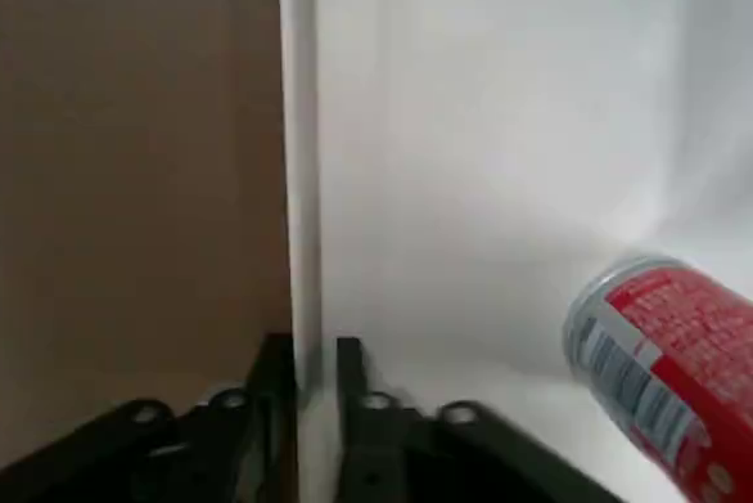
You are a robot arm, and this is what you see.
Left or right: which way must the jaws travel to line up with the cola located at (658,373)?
Confirmed: right.
